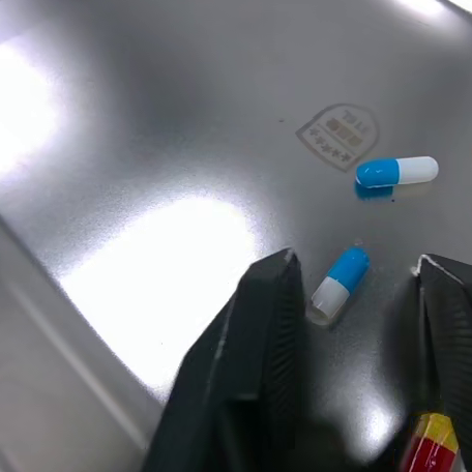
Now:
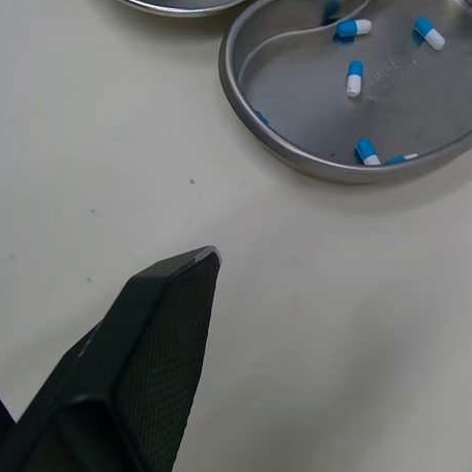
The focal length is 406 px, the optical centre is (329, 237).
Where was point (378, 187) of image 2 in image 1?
out of view
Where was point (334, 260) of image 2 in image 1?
out of view
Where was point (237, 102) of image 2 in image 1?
out of view
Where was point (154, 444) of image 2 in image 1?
on the gripper
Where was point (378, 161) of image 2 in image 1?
out of view
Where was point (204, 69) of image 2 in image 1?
out of view
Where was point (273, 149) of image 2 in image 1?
out of view
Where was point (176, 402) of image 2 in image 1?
on the gripper
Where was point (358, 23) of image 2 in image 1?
out of view
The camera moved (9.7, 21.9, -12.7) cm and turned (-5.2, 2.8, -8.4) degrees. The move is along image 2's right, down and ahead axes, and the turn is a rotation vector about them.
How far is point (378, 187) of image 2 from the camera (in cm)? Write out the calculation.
Match in image 1: out of view, so can't triangulate
Estimated depth ≈ 19.7 cm
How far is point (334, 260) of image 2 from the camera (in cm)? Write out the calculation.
Match in image 1: out of view, so can't triangulate
Estimated depth ≈ 18.0 cm
